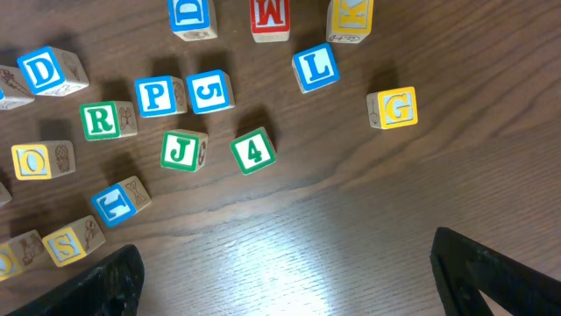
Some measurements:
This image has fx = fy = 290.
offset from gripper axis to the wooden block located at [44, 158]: 0.197 m left / 0.028 m down
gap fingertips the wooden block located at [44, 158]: 0.243 m
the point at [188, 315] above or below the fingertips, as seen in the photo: below
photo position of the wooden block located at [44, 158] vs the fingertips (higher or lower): higher
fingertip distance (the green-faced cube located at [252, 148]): 0.146 m
